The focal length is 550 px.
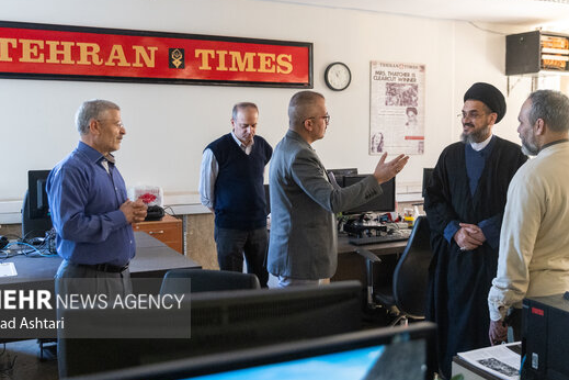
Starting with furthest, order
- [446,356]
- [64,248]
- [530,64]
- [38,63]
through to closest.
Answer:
[530,64] > [38,63] > [446,356] > [64,248]

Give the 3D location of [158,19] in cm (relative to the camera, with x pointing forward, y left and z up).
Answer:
(511, 117, 159)

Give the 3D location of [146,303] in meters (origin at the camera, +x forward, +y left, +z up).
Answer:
(1.10, 0.27, -0.22)

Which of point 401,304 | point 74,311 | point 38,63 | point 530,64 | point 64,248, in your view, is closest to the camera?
point 74,311

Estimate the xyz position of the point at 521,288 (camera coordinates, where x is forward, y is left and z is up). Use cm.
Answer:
(194, -83, -34)

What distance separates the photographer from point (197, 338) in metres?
0.93

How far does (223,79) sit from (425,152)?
2.62 m

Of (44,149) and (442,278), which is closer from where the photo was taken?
(442,278)

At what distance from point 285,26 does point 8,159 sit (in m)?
2.92

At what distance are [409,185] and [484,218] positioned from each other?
3855 millimetres

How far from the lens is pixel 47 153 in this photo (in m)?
4.79

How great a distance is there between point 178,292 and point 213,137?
3.39m

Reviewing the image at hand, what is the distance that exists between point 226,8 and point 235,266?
2.75 meters

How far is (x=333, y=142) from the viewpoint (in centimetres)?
600

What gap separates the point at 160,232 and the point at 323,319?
384cm

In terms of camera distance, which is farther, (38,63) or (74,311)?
(38,63)

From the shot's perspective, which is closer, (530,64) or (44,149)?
(44,149)

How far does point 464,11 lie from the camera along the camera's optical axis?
6099mm

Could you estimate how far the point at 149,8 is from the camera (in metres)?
5.06

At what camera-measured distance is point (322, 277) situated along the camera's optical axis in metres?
2.55

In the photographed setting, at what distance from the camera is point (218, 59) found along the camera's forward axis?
17.6 feet

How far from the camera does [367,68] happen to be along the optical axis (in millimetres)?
6125

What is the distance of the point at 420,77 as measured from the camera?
21.1 feet
